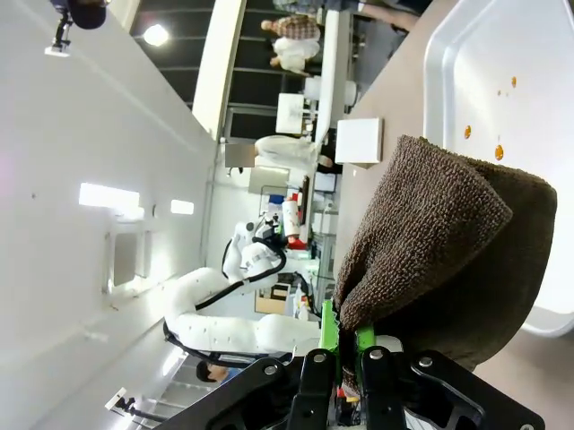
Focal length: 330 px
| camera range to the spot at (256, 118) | 5976 millimeters |
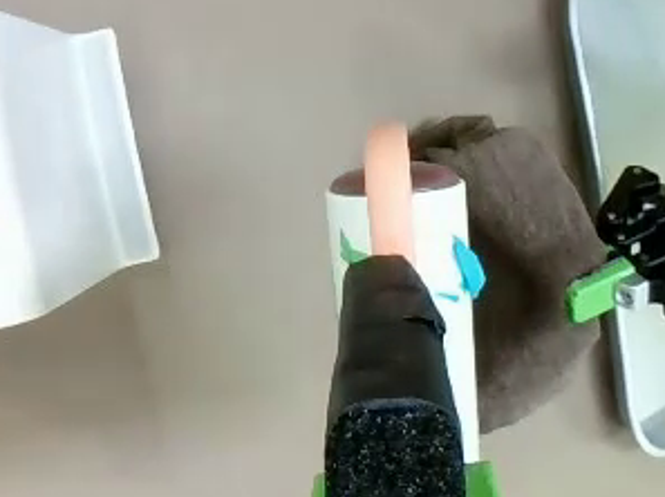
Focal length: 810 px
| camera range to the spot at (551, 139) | 519 millimeters |
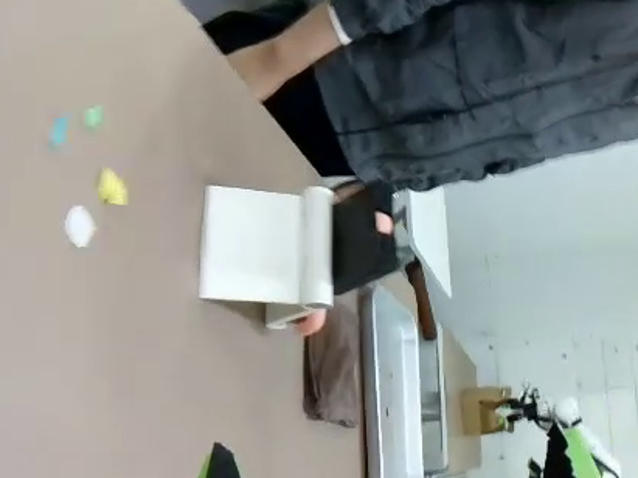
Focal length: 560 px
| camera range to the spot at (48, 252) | 313 millimeters |
